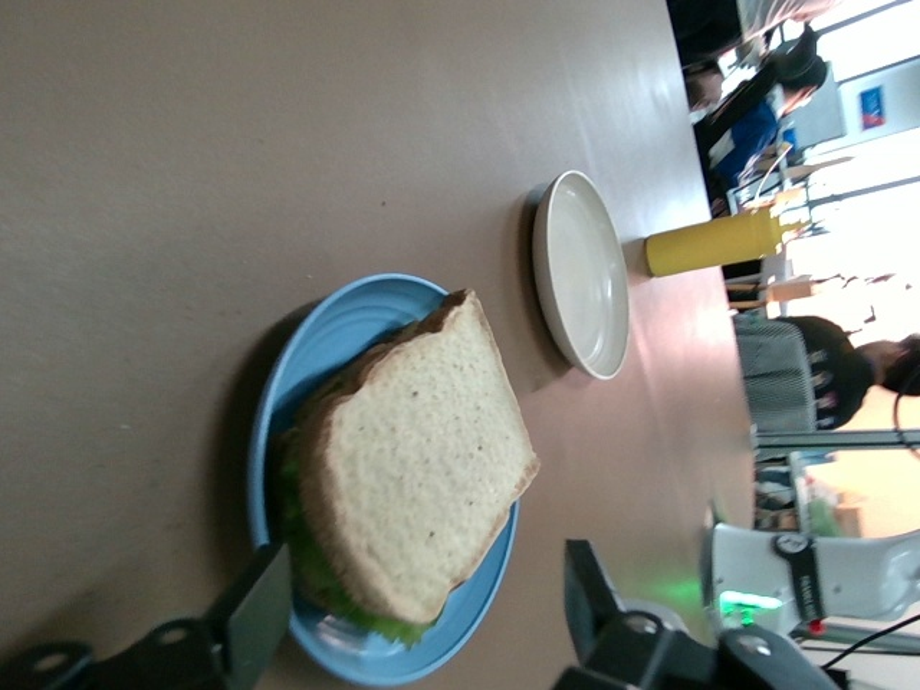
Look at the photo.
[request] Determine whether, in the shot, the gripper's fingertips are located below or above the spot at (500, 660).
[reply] above
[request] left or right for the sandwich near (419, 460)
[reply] left
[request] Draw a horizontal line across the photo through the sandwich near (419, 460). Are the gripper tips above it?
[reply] no
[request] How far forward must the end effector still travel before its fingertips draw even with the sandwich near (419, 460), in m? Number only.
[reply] 0.087
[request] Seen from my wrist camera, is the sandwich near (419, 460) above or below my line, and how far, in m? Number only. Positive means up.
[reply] 0.005
